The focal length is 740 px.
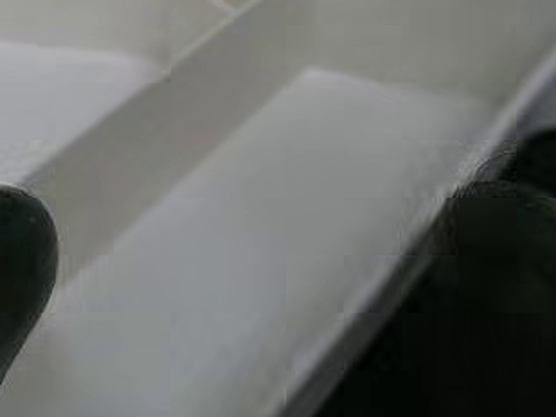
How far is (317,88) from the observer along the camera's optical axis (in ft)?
0.520

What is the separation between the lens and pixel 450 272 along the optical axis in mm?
102

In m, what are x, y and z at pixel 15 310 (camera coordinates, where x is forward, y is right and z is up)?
(0.082, -0.030, -0.012)

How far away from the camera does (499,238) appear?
0.296ft

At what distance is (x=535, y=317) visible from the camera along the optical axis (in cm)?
8.4

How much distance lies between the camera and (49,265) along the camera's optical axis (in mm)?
96

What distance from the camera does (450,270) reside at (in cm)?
10.2

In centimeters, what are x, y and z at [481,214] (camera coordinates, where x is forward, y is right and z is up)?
(9.5, 2.5, -0.1)

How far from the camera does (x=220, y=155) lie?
157 millimetres

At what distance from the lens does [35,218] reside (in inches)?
3.57

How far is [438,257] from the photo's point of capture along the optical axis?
107mm
